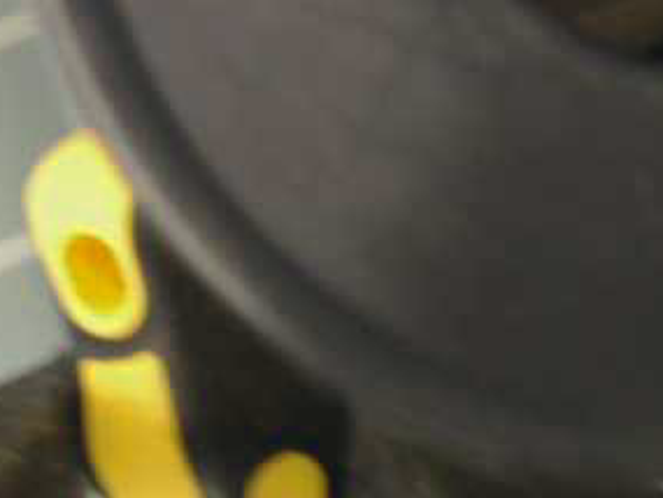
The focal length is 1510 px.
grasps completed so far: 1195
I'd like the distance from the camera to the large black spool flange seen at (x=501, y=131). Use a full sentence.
Relative to the camera, the large black spool flange seen at (x=501, y=131) sits at a depth of 8 centimeters.
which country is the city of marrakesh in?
marrakesh is in morocco.
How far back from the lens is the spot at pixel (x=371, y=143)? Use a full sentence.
The spot at pixel (x=371, y=143) is at a depth of 8 centimeters.
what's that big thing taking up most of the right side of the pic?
it's a large dark grey or black thing with a curved rim, but it's too blurry to say exactly what it is.
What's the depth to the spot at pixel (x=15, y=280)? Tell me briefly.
The spot at pixel (x=15, y=280) sits 18 centimeters from the camera.
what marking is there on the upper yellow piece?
it has an orange oval on it that looks like a hole or a recess.
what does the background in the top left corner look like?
it's a pale grey-blue surface with lighter lines across it, a bit like tiles.
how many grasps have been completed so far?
1195 grasps
